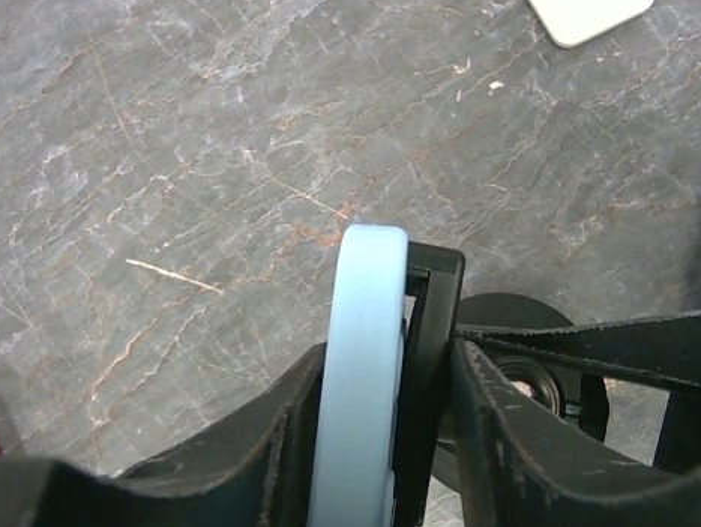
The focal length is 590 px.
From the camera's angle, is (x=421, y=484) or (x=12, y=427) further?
(x=12, y=427)

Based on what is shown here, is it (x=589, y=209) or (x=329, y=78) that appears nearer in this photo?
(x=589, y=209)

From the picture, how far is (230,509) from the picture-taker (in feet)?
0.201

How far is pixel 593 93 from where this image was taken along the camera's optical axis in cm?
34.4

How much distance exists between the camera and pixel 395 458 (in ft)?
0.459

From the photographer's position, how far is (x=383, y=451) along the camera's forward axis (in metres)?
0.103

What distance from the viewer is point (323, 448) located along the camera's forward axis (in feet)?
0.341

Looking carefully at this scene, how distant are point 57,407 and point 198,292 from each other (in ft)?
0.371

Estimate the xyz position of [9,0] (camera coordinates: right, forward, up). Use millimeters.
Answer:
(-243, 445, 187)

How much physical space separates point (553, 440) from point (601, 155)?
293mm

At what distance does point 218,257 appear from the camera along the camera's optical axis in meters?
0.372

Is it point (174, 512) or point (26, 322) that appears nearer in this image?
point (174, 512)

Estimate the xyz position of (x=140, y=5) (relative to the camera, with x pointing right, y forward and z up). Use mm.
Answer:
(-144, 422, 178)

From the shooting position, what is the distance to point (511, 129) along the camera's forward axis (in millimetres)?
350

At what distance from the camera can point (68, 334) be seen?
1.254 ft

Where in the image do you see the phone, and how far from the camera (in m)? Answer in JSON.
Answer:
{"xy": [356, 418], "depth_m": 0.105}

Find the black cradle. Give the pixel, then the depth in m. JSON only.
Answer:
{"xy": [428, 310], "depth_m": 0.148}

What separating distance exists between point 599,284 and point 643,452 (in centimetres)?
9.4

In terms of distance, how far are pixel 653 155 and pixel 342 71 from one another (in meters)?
0.196
